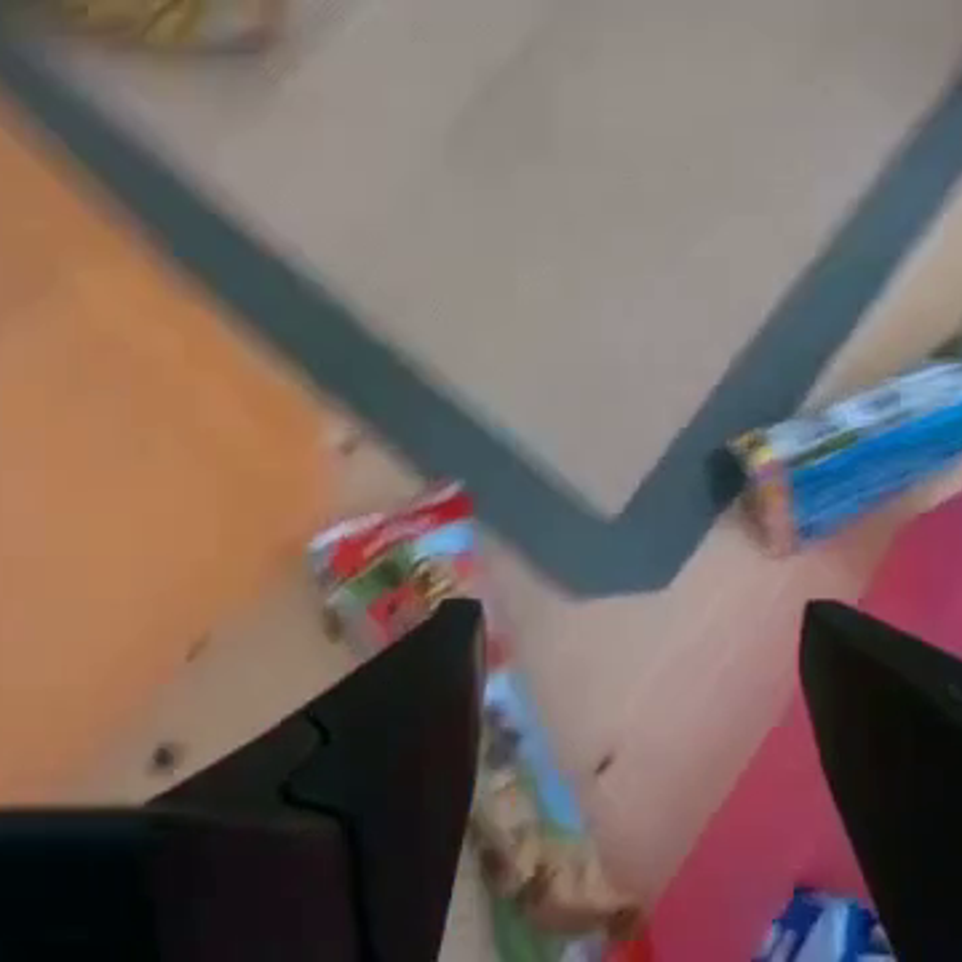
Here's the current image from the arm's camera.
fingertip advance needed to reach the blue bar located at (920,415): 150 mm
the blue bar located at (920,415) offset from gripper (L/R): 95 mm to the right
